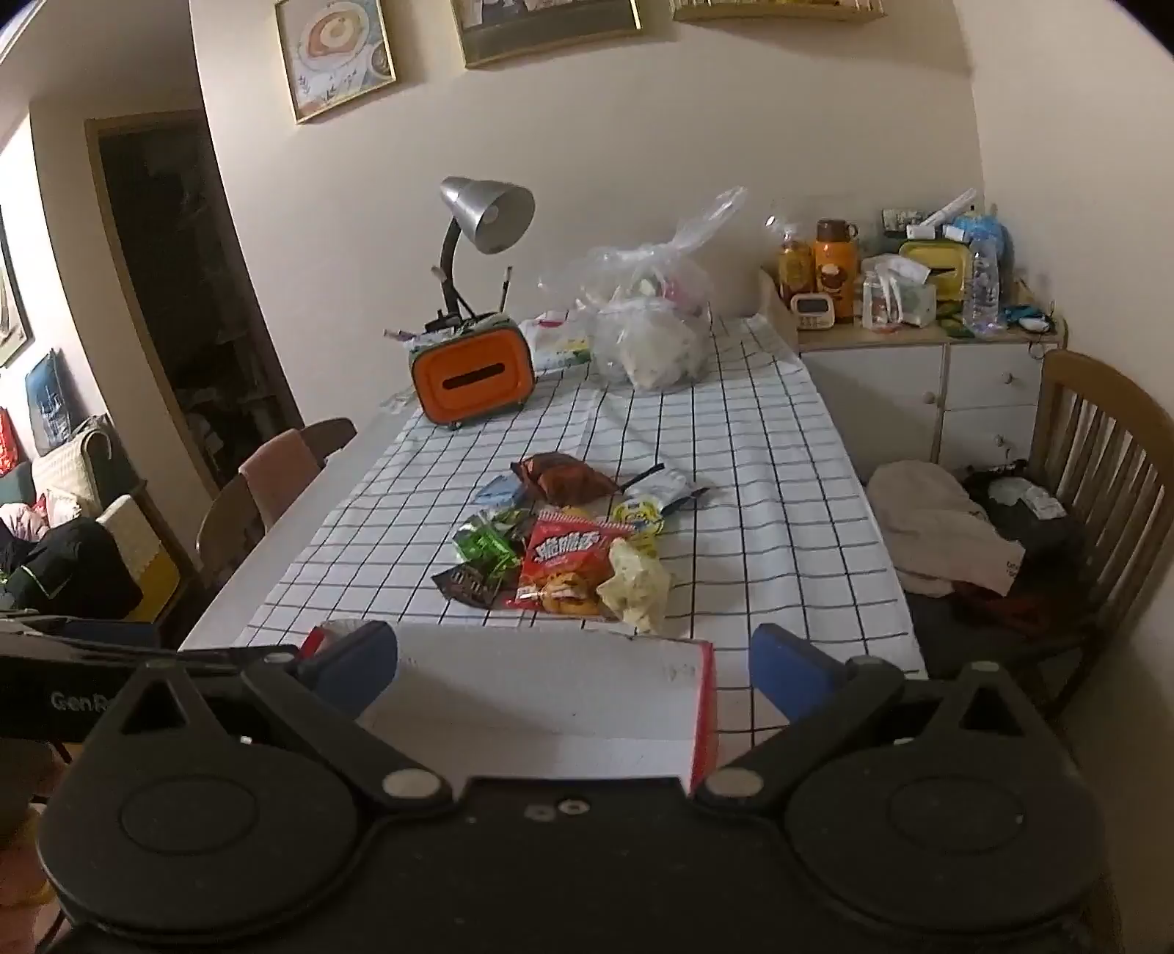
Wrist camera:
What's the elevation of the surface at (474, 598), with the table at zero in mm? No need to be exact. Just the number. 17
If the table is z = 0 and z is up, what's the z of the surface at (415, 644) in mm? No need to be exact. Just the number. 93
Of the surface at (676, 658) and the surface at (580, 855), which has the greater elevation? surface at (580, 855)
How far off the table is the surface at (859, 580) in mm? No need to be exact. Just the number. 0
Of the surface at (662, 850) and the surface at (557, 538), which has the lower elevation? surface at (557, 538)
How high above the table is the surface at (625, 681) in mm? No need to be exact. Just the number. 71
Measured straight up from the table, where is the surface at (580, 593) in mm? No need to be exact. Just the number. 28
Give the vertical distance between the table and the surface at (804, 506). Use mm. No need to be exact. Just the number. 0
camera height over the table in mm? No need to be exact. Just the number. 342
